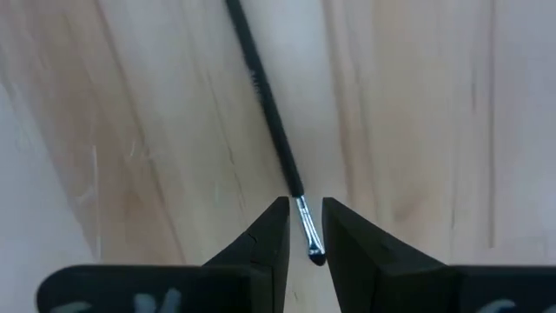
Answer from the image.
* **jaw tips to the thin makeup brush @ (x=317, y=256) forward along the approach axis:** 0.4 in
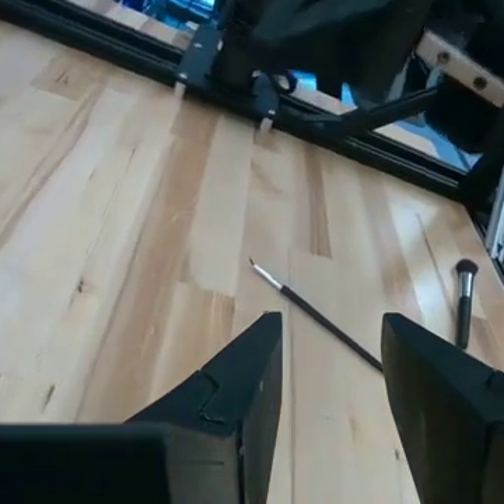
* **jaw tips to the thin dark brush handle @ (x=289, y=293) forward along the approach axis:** 9.3 in
